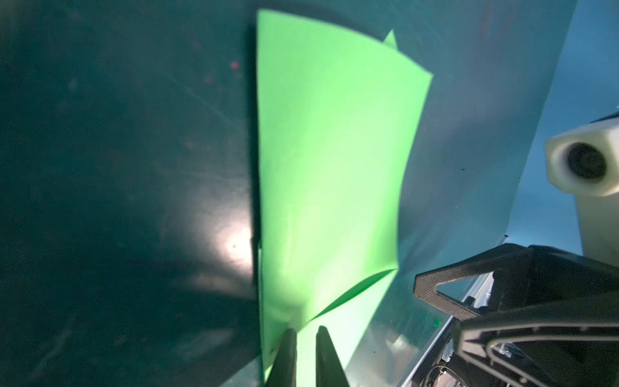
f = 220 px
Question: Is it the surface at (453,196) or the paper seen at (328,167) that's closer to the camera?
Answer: the paper seen at (328,167)

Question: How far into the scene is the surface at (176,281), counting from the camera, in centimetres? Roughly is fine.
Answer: 6 cm

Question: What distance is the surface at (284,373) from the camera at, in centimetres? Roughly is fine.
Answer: 7 cm

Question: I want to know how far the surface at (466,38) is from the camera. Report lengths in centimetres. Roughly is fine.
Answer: 12 cm

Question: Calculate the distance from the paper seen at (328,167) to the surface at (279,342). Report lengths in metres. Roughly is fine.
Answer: 0.07 m

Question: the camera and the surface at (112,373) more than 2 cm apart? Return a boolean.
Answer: true

